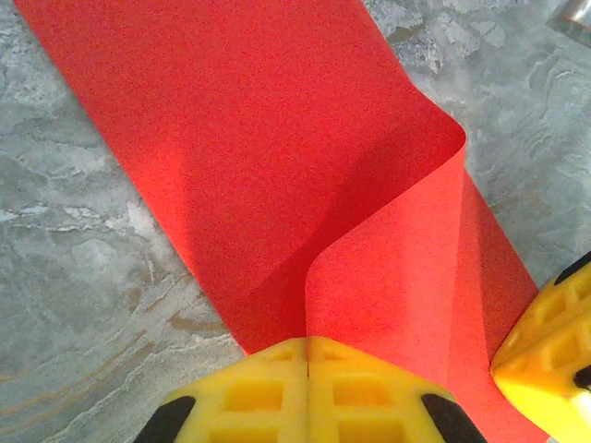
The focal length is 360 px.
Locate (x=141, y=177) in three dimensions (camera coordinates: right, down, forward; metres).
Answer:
(-0.041, -0.012, 0.094)

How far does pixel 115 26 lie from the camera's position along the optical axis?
3.75 inches

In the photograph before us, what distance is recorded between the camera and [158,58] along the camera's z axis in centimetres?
9.7

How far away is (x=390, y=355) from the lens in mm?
102

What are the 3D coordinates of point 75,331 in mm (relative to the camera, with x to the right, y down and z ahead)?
(-54, 26, 86)

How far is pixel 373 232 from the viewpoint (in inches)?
4.19

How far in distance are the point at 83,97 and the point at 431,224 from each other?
106 mm

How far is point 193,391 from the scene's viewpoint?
65 millimetres

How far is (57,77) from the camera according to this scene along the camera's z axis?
0.094 metres

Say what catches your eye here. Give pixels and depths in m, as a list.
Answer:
- paper [278, 138]: 0.104 m

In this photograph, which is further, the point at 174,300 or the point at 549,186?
the point at 549,186

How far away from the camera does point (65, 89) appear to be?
0.094m

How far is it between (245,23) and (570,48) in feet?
0.494

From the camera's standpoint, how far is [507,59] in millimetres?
148

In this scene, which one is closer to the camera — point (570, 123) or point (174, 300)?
point (174, 300)

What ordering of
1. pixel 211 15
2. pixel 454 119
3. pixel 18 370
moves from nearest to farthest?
pixel 18 370 → pixel 211 15 → pixel 454 119

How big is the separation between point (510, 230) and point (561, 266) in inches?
1.09

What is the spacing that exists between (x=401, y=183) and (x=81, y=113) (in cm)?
9.2
